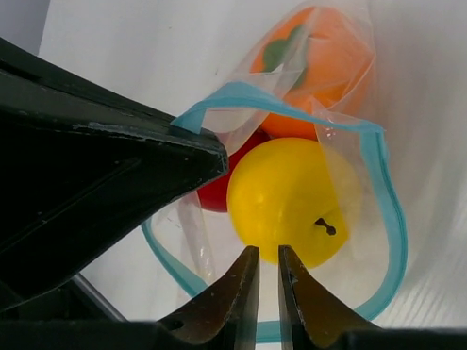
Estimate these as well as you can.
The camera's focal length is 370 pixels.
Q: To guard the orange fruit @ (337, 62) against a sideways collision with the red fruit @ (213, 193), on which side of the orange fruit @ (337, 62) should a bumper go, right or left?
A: left
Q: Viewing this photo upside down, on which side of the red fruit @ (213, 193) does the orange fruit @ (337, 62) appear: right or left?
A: left
